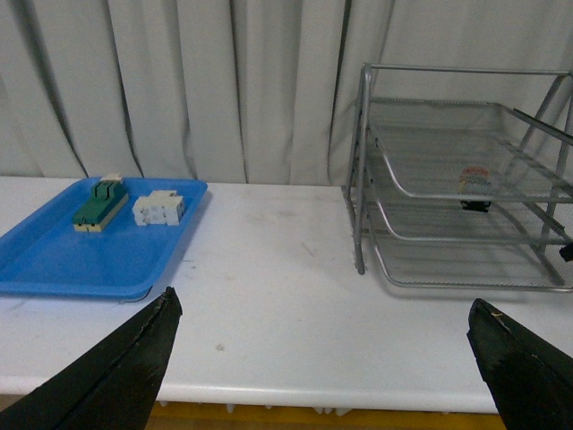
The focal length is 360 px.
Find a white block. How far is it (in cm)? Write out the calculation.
Location: (158, 208)
Opposite edges: (132, 208), (184, 207)
Size in the image = sqrt((184 - 132)**2 + (208 - 207)**2) = 52 px
Real size ~ 8.6 cm
Distance = focal length * real size / size in the image = 360 * 8.6 / 52 = 59.5 cm
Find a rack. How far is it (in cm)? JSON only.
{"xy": [363, 179], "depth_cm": 52.9}
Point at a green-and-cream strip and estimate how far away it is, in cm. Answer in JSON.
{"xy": [98, 204], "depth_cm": 62.2}
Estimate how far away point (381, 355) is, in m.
0.396
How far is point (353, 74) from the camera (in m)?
0.614
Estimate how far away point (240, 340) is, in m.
0.409
